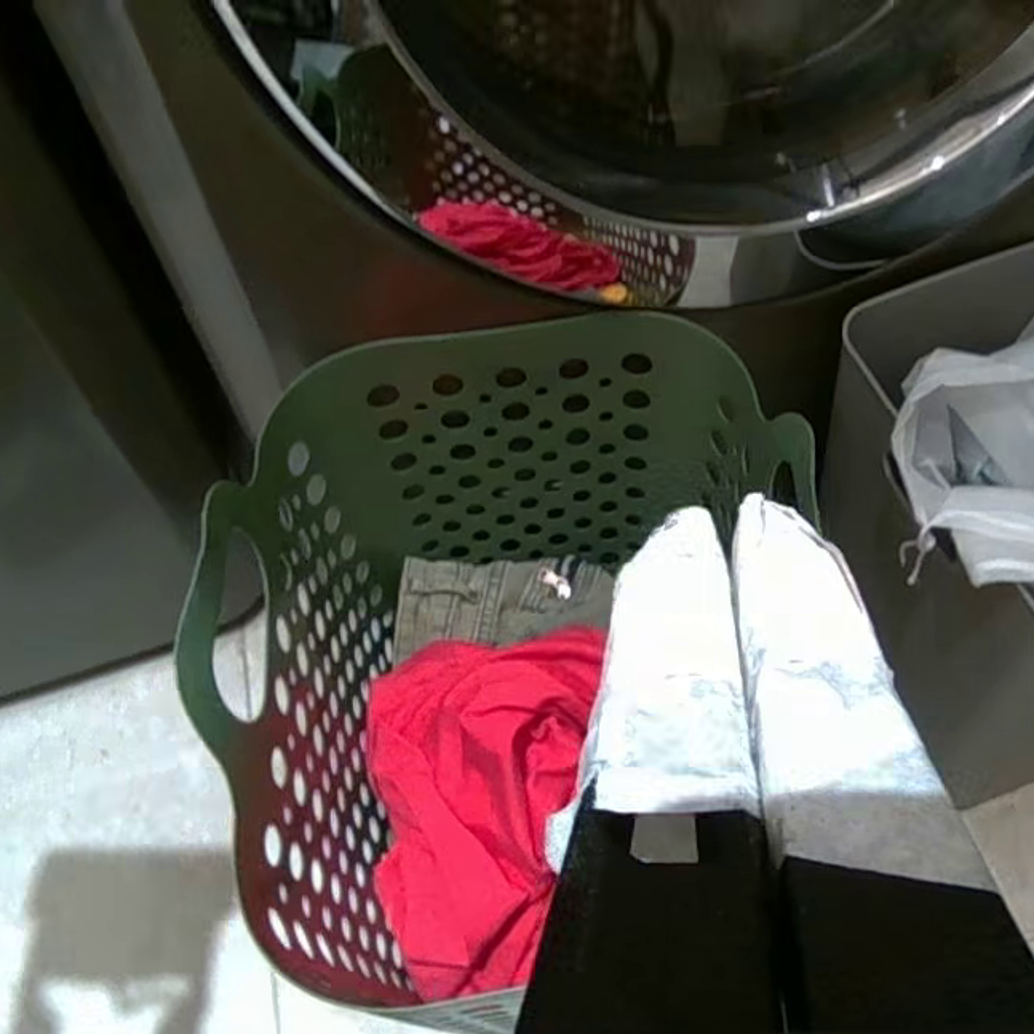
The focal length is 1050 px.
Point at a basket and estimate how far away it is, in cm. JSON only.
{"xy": [513, 441], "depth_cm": 71.4}
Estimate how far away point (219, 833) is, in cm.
79.2
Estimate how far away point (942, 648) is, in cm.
65.8
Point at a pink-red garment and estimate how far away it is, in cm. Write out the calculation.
Position in the image: (485, 229)
Edges: (430, 207), (613, 284)
Size in pixels = sqrt((613 - 430)^2 + (284 - 207)^2) = 199 px
Actual size ≈ 11.6 cm
Depth = focal length * actual size / size in pixels = 1050 * 11.6 / 199 = 61.2 cm
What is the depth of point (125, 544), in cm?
75.2
